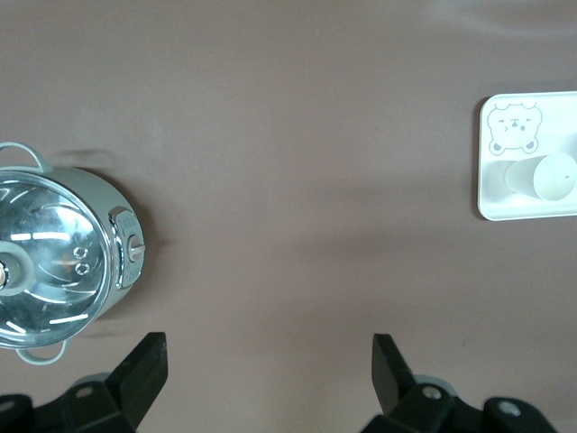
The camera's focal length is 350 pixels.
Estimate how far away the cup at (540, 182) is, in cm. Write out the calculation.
Actual size ~ 6.7 cm
Edges: (540, 156), (540, 198)
Size in pixels = 198 - 156 = 42 px
Distance from the camera = focal length * actual size / size in pixels = 350 * 6.7 / 42 = 55.8 cm
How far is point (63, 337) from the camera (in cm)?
47.7
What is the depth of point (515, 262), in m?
0.659
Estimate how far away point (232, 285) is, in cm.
62.3
